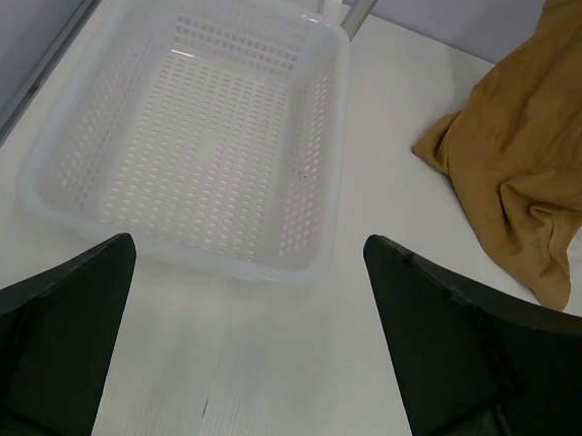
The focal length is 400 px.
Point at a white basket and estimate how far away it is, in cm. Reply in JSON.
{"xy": [191, 133], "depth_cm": 48.2}
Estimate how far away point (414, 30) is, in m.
0.71
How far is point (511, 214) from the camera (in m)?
0.54
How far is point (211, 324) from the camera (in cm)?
39.1
